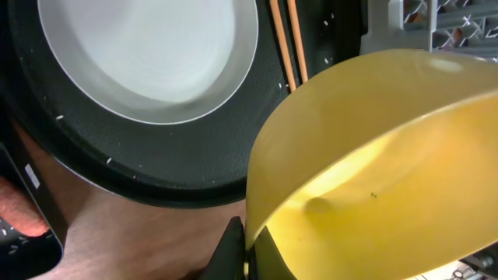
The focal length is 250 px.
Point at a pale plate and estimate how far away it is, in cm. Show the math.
Position in the image: (156, 54)
Endpoints: (58, 62), (251, 62)
Span in the image = 251 - 58 = 193 px
Real span ≈ 17.5 cm
Depth = focal length · real span / span in the image = 250 · 17.5 / 193 = 22.7 cm
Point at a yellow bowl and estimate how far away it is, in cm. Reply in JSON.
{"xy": [373, 171], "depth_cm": 14.0}
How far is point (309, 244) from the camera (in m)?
0.14
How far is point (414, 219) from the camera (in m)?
0.13
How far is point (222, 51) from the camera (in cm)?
27.2
